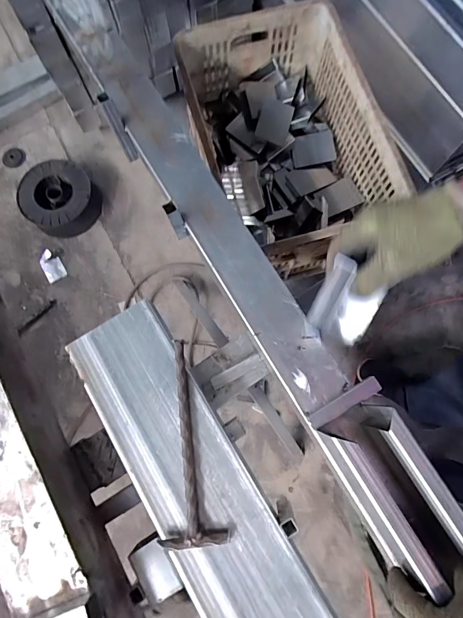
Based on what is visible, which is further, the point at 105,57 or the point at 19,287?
the point at 19,287

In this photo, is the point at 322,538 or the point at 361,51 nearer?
the point at 361,51

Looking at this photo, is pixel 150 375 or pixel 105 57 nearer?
pixel 150 375

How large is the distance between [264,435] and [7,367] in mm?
846

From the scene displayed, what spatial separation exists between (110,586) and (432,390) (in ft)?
2.826

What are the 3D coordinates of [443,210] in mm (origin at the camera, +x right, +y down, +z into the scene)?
(196, -91, 334)

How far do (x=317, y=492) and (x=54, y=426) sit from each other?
87.8 centimetres

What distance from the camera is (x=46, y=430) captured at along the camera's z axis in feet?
1.772

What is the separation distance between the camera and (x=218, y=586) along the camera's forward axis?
483 mm

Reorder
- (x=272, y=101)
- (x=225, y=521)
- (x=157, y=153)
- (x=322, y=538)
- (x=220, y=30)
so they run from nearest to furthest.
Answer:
(x=225, y=521) → (x=157, y=153) → (x=220, y=30) → (x=272, y=101) → (x=322, y=538)

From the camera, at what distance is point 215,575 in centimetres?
48.6

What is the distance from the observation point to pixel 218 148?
2.849 ft

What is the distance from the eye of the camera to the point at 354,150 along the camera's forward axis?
818 mm

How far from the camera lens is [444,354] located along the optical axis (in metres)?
1.183

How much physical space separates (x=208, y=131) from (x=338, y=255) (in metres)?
0.594

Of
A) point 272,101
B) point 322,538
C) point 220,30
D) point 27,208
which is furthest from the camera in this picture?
point 27,208

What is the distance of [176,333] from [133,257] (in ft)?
1.035

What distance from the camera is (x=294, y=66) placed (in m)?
0.895

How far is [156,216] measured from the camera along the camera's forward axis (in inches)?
50.61

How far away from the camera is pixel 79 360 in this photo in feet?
1.810

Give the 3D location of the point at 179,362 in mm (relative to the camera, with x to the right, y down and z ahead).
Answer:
(-77, 80, 537)

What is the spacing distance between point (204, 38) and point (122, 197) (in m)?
0.717

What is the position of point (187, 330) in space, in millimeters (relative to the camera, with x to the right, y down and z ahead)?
(-149, 73, 1233)
